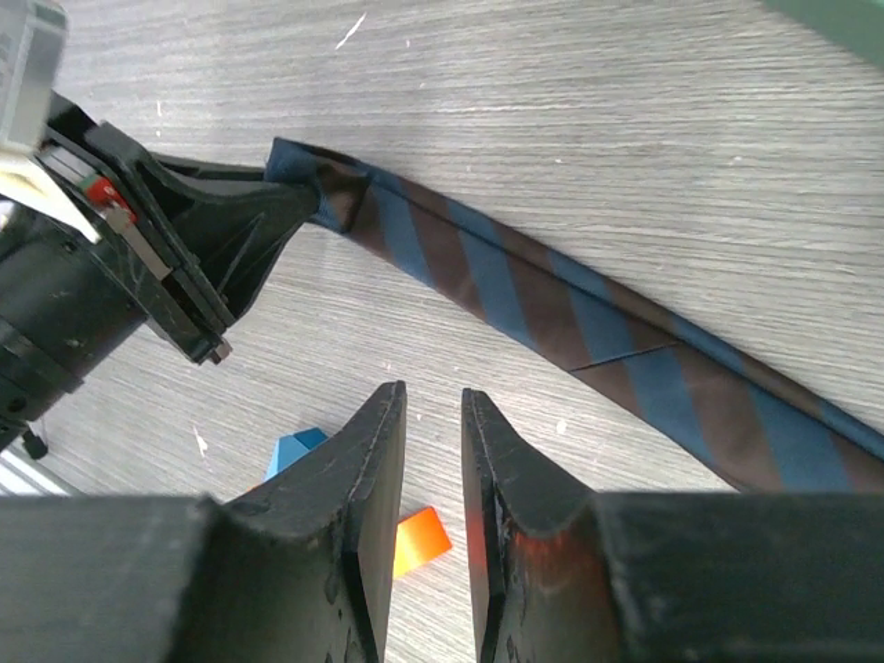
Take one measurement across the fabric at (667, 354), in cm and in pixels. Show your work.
Real size: about 4.4 cm
Endpoints: (633, 414), (687, 321)
Size in pixels = sqrt((687 - 633)^2 + (414 - 321)^2) = 108 px
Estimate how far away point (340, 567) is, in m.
0.067
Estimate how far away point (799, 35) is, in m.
0.215
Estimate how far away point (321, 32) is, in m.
0.342
